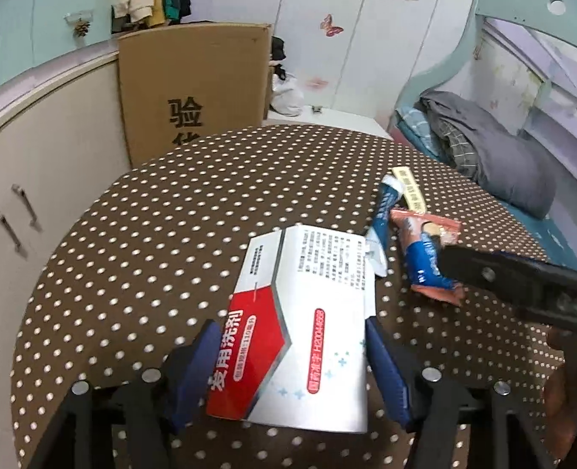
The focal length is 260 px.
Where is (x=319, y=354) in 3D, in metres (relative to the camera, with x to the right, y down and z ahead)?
(0.013, 0.048, 0.097)

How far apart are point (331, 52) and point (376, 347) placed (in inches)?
57.53

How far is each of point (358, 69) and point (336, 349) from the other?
4.935 feet

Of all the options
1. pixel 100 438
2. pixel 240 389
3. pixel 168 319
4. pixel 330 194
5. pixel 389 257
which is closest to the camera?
pixel 100 438

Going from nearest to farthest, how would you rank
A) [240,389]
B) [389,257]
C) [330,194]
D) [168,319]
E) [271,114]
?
[240,389] → [168,319] → [389,257] → [330,194] → [271,114]

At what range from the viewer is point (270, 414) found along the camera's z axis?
3.22 inches

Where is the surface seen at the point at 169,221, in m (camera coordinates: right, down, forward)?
(-0.081, -0.010, 0.166)

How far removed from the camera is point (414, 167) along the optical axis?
0.293 metres

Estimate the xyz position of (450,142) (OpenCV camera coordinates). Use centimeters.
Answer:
(72.3, -43.2, 96.4)

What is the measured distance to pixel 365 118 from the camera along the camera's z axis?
1.362m

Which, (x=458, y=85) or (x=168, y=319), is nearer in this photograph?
(x=168, y=319)

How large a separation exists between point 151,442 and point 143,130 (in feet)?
2.865

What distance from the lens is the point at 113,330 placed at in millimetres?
107

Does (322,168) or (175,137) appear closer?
(322,168)

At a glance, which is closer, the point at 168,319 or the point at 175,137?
the point at 168,319

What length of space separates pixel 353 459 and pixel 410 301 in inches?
4.09

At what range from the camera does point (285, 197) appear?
20.3 centimetres

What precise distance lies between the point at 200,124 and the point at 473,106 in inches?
60.15

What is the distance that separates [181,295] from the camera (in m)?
0.130

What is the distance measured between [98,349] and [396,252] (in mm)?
201

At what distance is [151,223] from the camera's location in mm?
162

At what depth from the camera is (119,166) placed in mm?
705

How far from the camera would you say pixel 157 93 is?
0.613 metres
